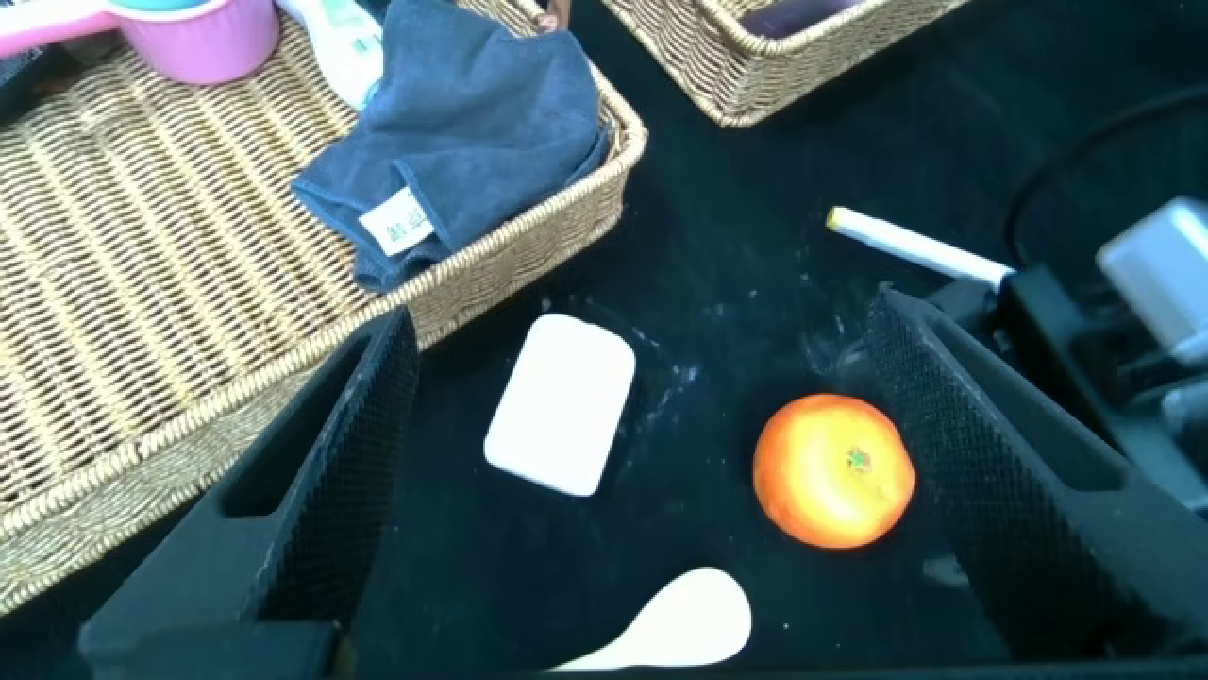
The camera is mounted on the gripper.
Suppose the orange at (833, 461) stays put and the white soap bar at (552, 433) gets nudged toward it. Seen from the camera, does the white soap bar slide right or left?
[a] left
[b] right
b
Scanning the picture left to right like English text, which would you reach first, the orange at (833, 461) or the white soap bar?
[a] the orange
[b] the white soap bar
b
